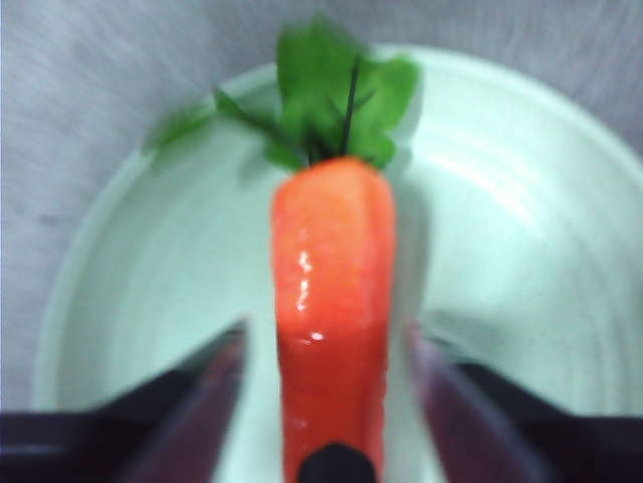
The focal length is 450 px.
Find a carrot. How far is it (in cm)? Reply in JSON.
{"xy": [332, 303], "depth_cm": 12.0}
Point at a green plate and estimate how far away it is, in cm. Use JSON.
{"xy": [522, 253], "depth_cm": 14.8}
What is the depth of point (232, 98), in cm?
15.8
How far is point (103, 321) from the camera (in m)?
0.179
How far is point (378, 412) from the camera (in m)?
0.124
